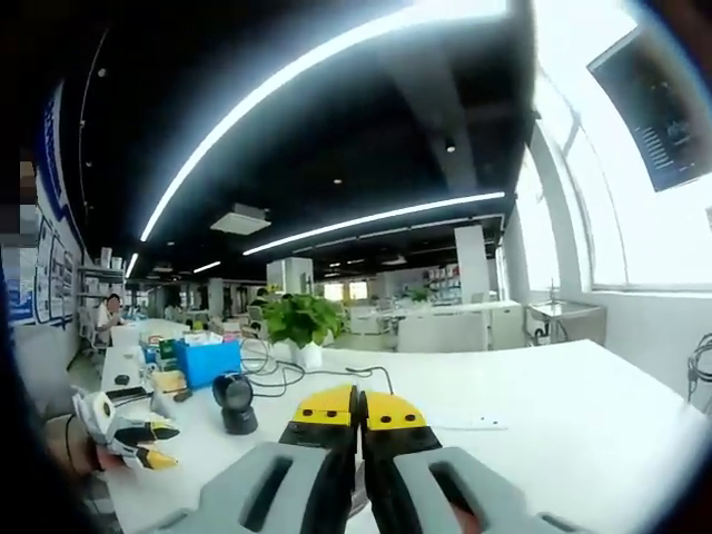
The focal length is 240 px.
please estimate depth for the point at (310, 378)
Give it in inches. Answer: 30.0in
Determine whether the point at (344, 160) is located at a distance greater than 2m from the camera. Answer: Yes
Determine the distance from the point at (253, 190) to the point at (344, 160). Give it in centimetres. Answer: 151.4cm
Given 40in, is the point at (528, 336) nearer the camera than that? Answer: No
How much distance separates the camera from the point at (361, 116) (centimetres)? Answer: 200.9cm
